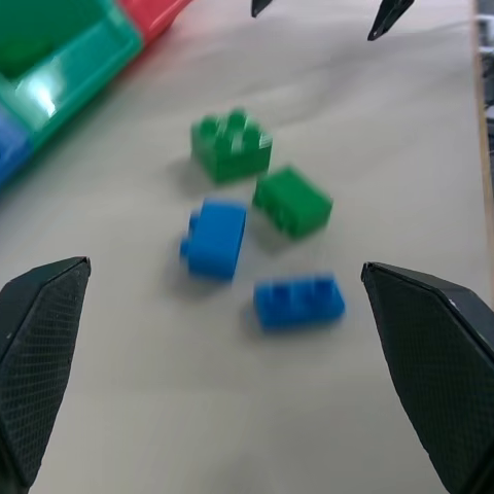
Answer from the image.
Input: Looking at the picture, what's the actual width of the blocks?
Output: 0.024 metres.
